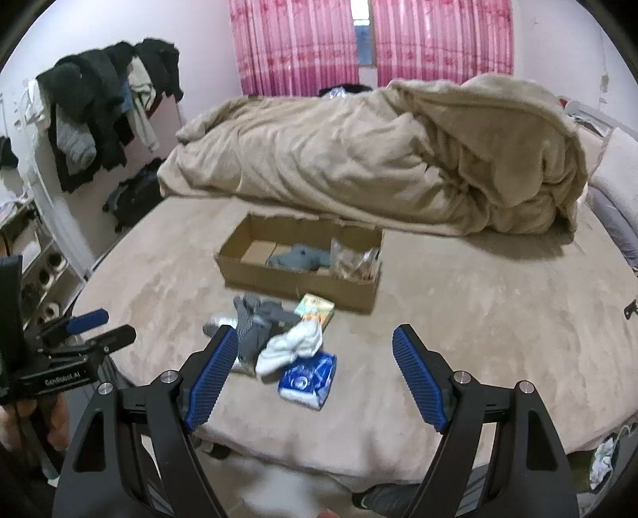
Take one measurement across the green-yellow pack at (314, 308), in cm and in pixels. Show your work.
Actual size: about 4.9 cm
Edge pixels: (299, 302), (331, 316)
Size in pixels = sqrt((331 - 299)^2 + (316 - 302)^2) = 35 px
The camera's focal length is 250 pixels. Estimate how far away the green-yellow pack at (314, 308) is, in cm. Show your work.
Distance from the camera = focal length * actual size / size in pixels = 250 * 4.9 / 35 = 35.0 cm
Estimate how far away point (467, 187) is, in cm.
45.6
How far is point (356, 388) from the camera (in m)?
0.278
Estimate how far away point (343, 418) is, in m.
0.252
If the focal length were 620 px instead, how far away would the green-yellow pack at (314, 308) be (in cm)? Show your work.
Distance from the camera = focal length * actual size / size in pixels = 620 * 4.9 / 35 = 86.8 cm
